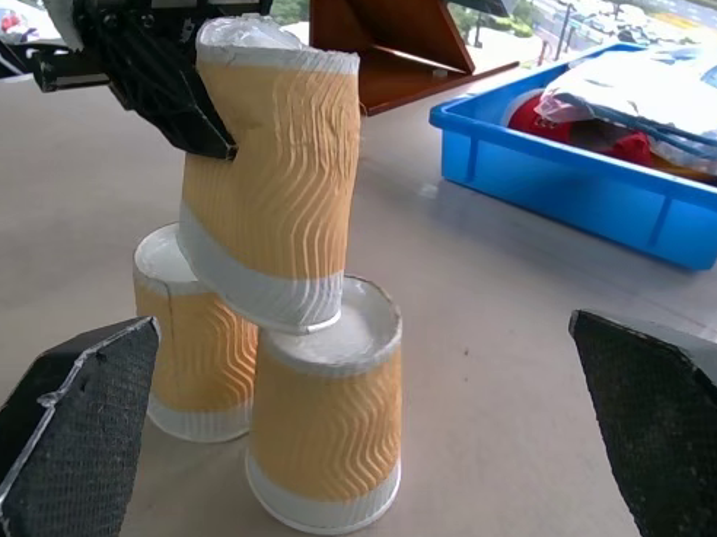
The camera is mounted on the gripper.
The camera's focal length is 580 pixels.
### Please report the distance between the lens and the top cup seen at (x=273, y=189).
about 189 mm

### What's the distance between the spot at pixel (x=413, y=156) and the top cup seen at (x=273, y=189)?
about 386 mm

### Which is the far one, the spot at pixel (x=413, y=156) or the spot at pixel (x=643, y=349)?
the spot at pixel (x=413, y=156)

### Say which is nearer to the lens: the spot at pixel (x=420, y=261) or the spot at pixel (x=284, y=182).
the spot at pixel (x=284, y=182)

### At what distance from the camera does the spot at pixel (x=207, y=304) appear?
about 242 mm

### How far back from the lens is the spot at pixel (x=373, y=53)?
about 808 mm

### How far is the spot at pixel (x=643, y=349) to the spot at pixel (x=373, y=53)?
about 788 mm

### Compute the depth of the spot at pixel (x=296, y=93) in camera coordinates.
about 178 mm

